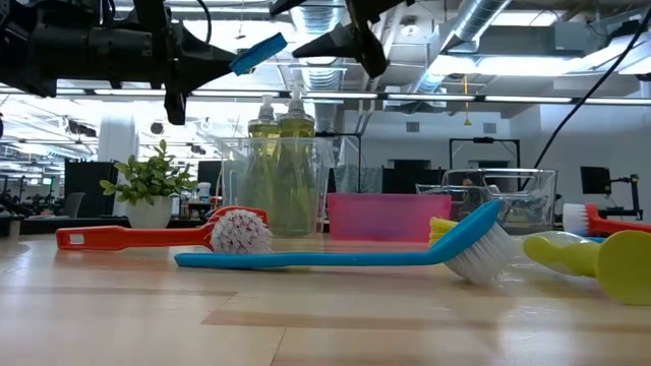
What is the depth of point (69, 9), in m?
0.357
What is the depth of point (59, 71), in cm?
35.2
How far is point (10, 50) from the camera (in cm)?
34.4
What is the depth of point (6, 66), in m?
0.345
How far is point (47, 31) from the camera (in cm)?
34.0
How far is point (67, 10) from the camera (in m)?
0.356
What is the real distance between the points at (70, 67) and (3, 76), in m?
0.073
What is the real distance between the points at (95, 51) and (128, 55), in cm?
3.1
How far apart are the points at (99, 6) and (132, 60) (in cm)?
9.0
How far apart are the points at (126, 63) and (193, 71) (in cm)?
7.0
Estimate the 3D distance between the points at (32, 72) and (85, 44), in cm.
6.0
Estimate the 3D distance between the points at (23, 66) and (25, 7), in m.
0.061
